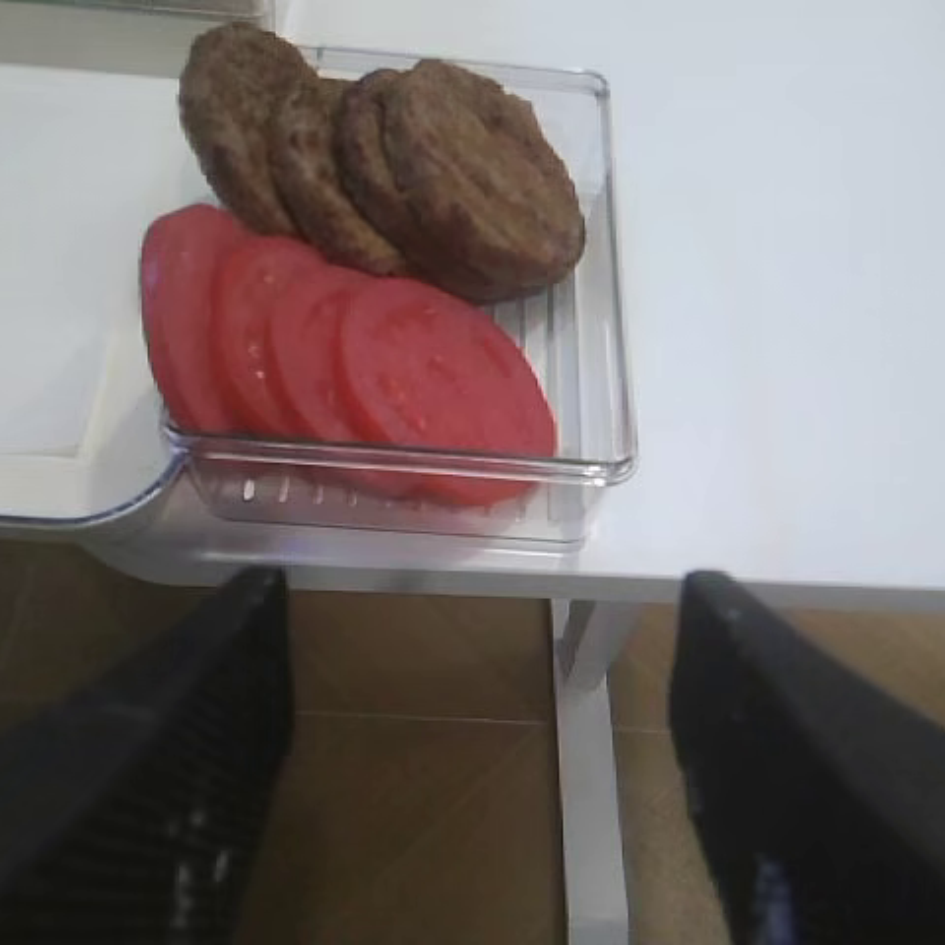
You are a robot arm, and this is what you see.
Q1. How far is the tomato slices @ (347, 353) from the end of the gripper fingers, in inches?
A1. Roughly 6.7 inches.

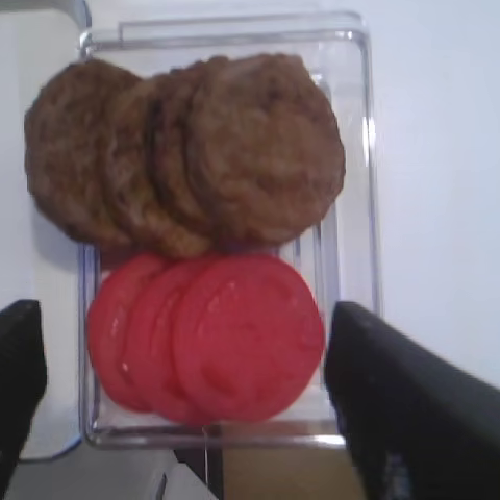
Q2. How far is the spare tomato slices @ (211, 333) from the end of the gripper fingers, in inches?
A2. Roughly 4.3 inches.

